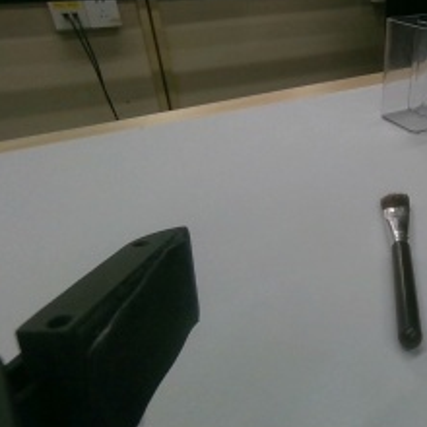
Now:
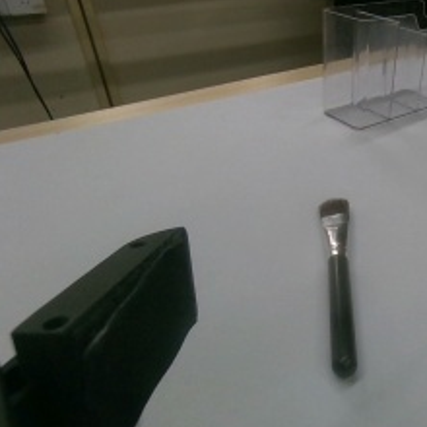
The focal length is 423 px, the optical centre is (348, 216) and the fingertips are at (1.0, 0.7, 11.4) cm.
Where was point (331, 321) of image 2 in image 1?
[395, 298]
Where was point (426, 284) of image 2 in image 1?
out of view
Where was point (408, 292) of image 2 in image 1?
out of view
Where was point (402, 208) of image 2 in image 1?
out of view
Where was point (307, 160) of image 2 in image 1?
[367, 159]
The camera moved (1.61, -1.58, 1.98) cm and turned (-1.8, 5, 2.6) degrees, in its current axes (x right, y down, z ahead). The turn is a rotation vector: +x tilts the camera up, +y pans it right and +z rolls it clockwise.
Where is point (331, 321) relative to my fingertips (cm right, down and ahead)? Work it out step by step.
In image 1: (395, 298)
Lens distortion: small
With the camera's turn undone = (395, 298) rotated by (1.8, -5, -2.6) degrees = (361, 282)
Shift in y = 282 − 321 = -39 px
Pixels from centre = 282 − 216 = 66 px
Depth = (focal length × move down − pixels from centre × move ahead) / shift = (423 × (-1.58) − 66 × 1.98) / (-39) = (-668.34 − 130.68) / (-39) = -799.02 / (-39) = 20.5 cm
Right of the camera = (x − centre x) × depth / focal length = (331 − 348) × 20.5 / 423 = -0.8 cm
Down from the camera = (y − centre y) × depth / focal length = (321 − 216) × 20.5 / 423 = 5.1 cm
From the fingertips = (right, down, depth) − fingertips = (-0.8, 5.1, 20.5) − (1.0, 0.7, 11.4) = (-1.8, 4.4, 9.1) cm
Would the fingertips close on that exact spot? no
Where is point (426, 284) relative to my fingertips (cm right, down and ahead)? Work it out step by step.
In image 1: out of view, so can't triangulate
Depth by eye ≈ 24.3 cm
Right of the camera = (x − centre x) × depth / focal length = (426 − 348) × 24.3 / 423 = 4.5 cm
Down from the camera = (y − centre y) × depth / focal length = (284 − 216) × 24.3 / 423 = 3.9 cm
From the fingertips = (right, down, depth) − fingertips = (4.5, 3.9, 24.3) − (1.0, 0.7, 11.4) = (3.5, 3.2, 12.9) cm
Would the fingertips close on that exact spot? no
